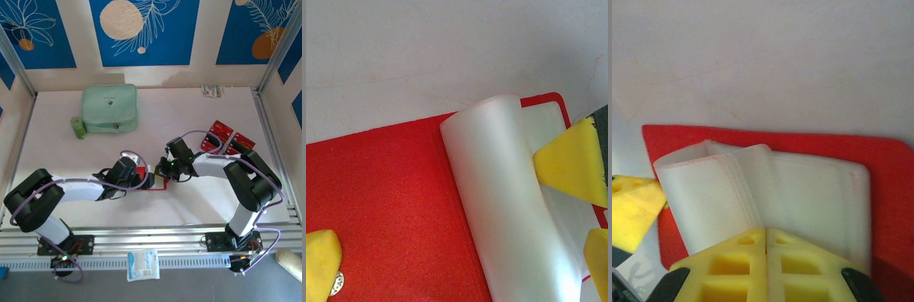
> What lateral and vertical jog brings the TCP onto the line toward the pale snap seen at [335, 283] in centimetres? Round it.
5 cm to the left, 1 cm down
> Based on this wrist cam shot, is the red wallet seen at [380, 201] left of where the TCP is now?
yes
